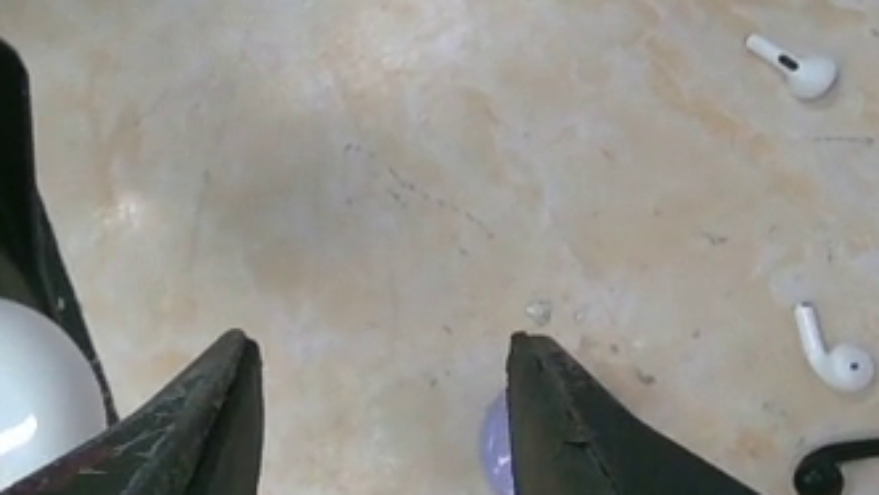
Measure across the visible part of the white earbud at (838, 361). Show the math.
True span: about 2.8 cm
Edge pixels: (797, 326), (865, 385)
Apparent span = sqrt((865 - 797)^2 + (385 - 326)^2) = 90 px
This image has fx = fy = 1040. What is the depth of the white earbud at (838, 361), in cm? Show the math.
Distance = focal length * true span / apparent span = 1040 * 2.8 / 90 = 32.4 cm
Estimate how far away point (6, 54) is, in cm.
22.8
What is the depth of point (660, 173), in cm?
36.9
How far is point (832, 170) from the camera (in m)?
0.355
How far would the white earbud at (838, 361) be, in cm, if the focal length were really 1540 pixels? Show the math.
Distance = focal length * true span / apparent span = 1540 * 2.8 / 90 = 47.9 cm
